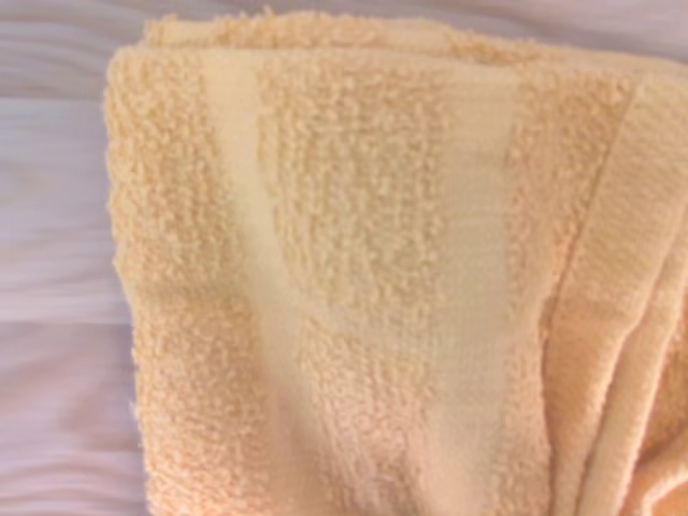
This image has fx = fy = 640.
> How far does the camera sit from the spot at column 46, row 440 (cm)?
18
